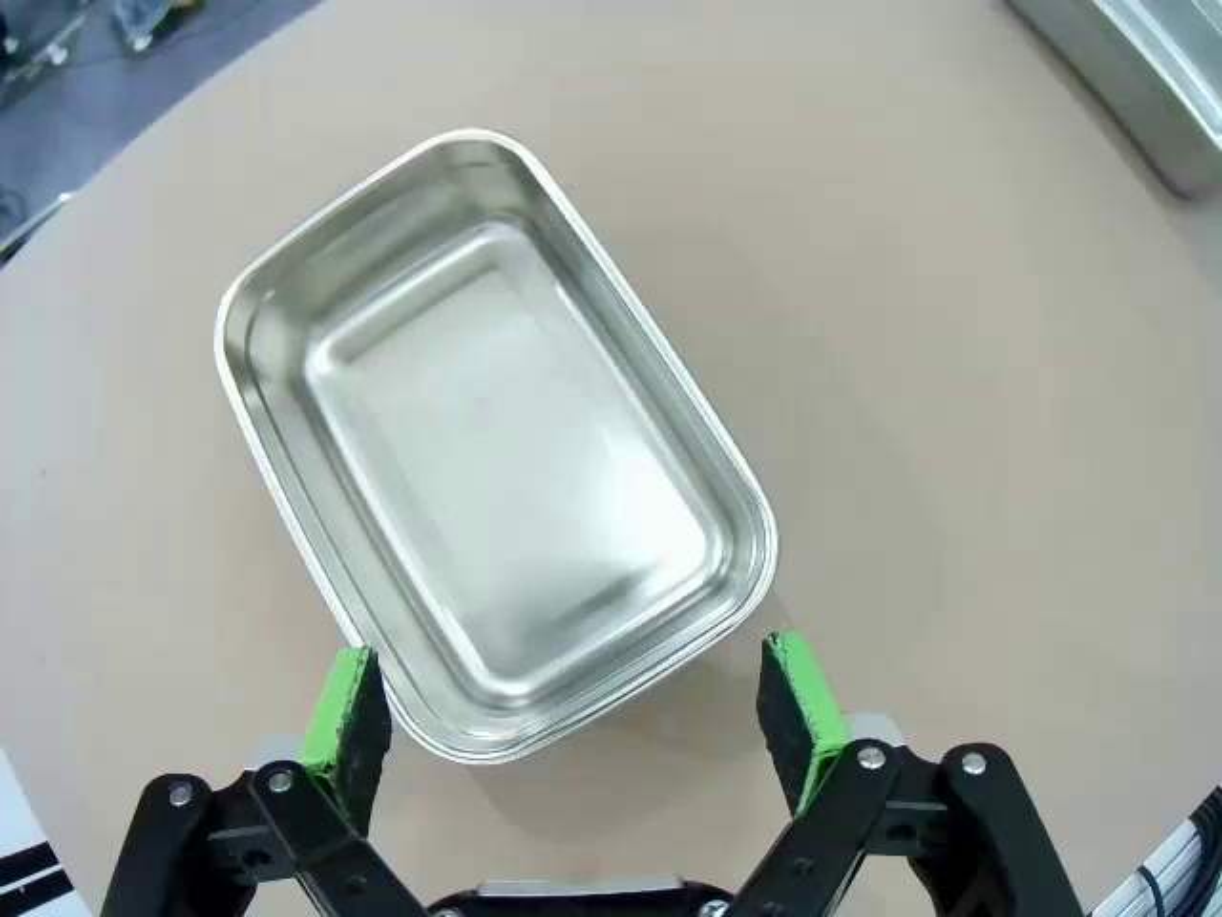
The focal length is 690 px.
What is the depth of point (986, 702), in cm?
23.4
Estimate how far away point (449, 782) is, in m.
0.248
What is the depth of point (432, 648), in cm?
24.9
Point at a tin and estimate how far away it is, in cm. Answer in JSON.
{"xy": [493, 430], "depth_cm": 25.5}
